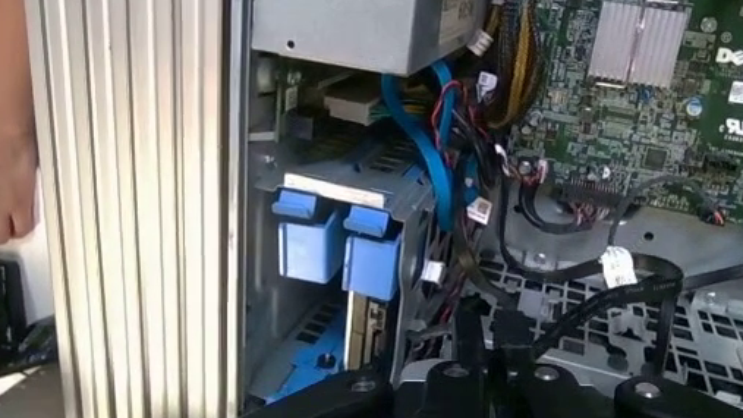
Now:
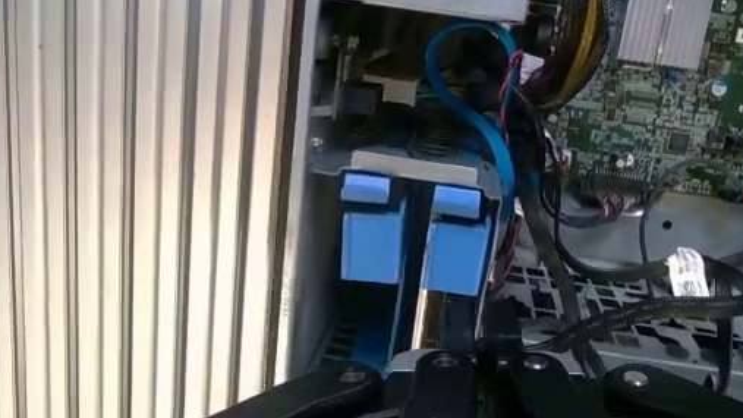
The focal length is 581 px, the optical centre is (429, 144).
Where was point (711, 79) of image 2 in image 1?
[689, 98]
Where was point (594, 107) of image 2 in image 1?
[570, 121]
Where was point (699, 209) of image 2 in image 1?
[681, 223]
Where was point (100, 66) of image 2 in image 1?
[153, 66]
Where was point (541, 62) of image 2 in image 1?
[495, 83]
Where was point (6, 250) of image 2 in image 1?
[91, 212]
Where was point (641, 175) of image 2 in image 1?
[616, 188]
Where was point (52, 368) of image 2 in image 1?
[127, 310]
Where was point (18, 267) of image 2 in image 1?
[100, 227]
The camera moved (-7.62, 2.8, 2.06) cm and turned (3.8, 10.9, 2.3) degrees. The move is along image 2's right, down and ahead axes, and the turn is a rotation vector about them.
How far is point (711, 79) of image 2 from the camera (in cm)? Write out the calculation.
Same point in image 1: (689, 98)
Lens distortion: small
With the camera's turn undone = (689, 98) rotated by (-3.8, -10.9, -2.3) degrees = (564, 131)
Shift in x = 564 - 711 = -147 px
Pixels from centre = 564 - 429 = 135 px
Depth = (focal length * move right - pixels from centre * move ahead) / shift = (581 * (-7.62) - 135 * 2.06) / (-147) = (-4427.22 - 278.1) / (-147) = -4705.32 / (-147) = 32.0 cm
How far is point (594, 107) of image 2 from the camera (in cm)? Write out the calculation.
Same point in image 1: (570, 121)
Lens distortion: small
With the camera's turn undone = (570, 121) rotated by (-3.8, -10.9, -2.3) degrees = (457, 156)
Shift in x = 457 - 594 = -137 px
Pixels from centre = 457 - 429 = 28 px
Depth = (focal length * move right - pixels from centre * move ahead) / shift = (581 * (-7.62) - 28 * 2.06) / (-137) = (-4427.22 - 57.68) / (-137) = -4484.9 / (-137) = 32.7 cm
